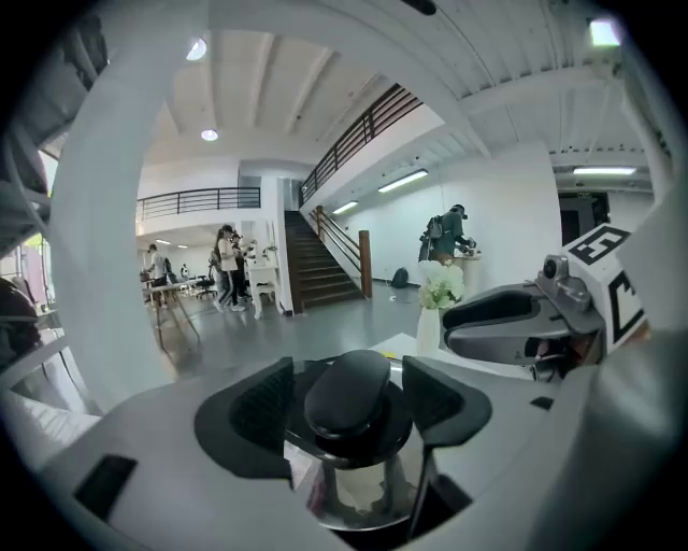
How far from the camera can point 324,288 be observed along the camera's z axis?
3.006 metres

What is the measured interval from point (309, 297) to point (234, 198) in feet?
16.916

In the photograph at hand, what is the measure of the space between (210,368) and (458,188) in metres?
4.329

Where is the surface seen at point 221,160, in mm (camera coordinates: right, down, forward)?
(-4625, -4363, 4354)

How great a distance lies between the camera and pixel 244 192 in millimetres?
5093

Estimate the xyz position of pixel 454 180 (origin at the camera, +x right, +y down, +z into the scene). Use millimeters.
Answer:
(1984, -1814, 2412)

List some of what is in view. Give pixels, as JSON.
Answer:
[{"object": "black knob", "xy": [347, 386]}]

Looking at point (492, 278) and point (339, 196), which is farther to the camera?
point (339, 196)

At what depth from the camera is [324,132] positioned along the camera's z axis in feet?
17.076

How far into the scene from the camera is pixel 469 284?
2.190 m

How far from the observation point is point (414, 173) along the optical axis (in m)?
2.478

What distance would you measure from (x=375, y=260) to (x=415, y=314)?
8.300ft

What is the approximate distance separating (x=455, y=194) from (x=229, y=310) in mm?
4830

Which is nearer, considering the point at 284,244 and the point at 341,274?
the point at 284,244

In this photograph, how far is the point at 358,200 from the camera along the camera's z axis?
475.9 cm

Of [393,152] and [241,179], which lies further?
[241,179]

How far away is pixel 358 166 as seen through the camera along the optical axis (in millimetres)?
2696

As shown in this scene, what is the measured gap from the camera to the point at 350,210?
17.014 feet
